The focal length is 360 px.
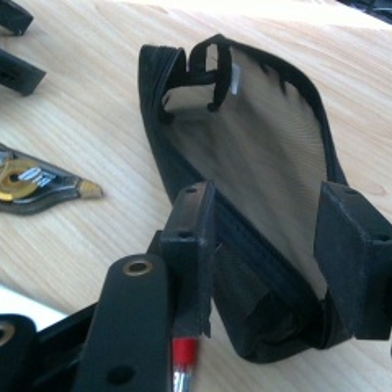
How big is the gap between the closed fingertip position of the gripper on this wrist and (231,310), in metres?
0.063

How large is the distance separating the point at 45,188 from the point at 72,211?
21mm

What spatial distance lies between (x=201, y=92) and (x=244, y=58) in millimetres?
61

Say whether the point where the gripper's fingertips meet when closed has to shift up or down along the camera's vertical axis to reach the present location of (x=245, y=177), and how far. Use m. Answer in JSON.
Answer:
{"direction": "up", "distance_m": 0.022}

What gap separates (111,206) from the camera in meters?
0.232

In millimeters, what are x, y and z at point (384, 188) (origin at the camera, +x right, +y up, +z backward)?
(139, 5, -248)

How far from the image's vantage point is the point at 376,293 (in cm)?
7.4

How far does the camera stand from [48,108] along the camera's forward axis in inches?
11.30

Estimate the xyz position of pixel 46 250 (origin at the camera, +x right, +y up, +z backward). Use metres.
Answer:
(-0.085, -0.031, -0.212)

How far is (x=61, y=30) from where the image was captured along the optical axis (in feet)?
1.171

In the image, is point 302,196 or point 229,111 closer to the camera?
point 302,196

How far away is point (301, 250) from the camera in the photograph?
21.4cm

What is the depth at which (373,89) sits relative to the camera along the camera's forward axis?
12.73 inches

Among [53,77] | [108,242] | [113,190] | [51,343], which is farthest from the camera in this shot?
[53,77]

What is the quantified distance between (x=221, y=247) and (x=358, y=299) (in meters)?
0.071

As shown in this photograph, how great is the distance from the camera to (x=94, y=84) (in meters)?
0.308

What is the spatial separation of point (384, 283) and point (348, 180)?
0.195 metres

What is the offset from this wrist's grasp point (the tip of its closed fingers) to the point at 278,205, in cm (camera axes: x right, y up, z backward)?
(3.6, 0.2, -12.5)

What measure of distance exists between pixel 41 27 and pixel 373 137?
328 mm

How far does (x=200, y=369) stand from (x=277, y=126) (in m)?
0.192

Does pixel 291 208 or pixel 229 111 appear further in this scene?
pixel 229 111

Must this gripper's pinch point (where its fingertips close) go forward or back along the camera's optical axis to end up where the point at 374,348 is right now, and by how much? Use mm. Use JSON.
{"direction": "forward", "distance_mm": 68}

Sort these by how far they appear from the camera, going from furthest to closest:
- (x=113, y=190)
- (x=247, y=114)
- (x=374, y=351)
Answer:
(x=247, y=114) → (x=113, y=190) → (x=374, y=351)

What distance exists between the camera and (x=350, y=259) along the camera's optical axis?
8.0cm

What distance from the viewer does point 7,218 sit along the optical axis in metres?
0.224

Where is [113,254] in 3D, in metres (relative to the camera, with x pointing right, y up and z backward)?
(-0.047, -0.034, -0.211)
